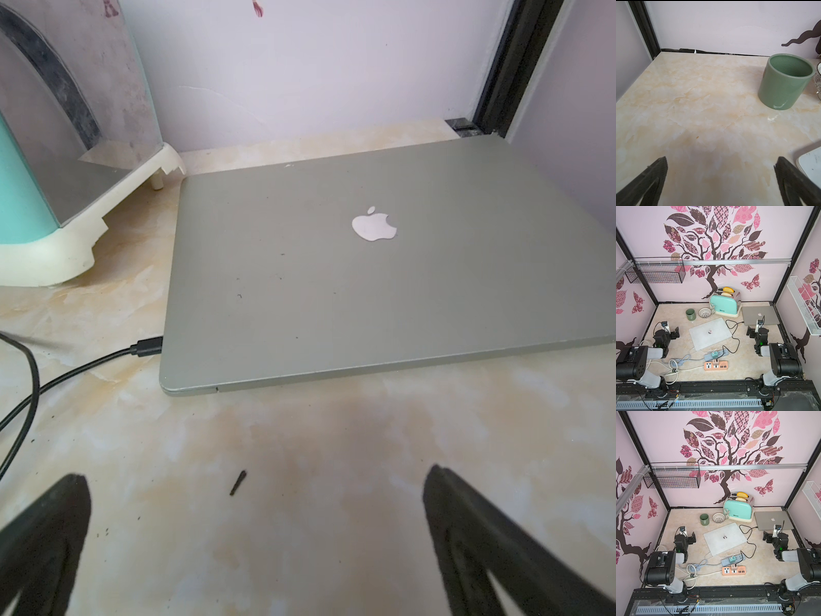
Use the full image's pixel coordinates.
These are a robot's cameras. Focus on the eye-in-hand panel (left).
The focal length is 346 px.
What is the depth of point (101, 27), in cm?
26.6
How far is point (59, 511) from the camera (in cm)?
8.2
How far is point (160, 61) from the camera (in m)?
0.36
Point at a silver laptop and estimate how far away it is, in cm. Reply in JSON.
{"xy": [388, 299], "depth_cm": 23.5}
